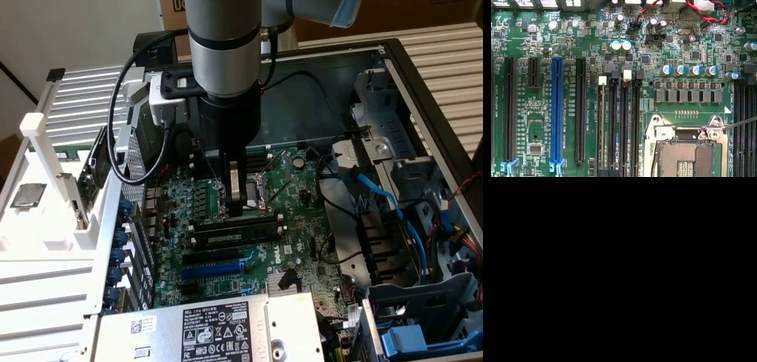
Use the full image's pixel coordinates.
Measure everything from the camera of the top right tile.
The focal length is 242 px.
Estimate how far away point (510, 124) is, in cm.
20.5
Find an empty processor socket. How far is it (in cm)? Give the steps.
Pixel: (687, 167)
Edge pixels: (658, 172), (712, 172)
Size in pixels = 712 - 658 = 54 px
Physical size ≈ 4.8 cm
Depth = focal length × physical size / size in pixels = 242 × 4.8 / 54 = 21.5 cm
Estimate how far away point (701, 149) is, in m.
0.216
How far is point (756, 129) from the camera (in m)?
0.218
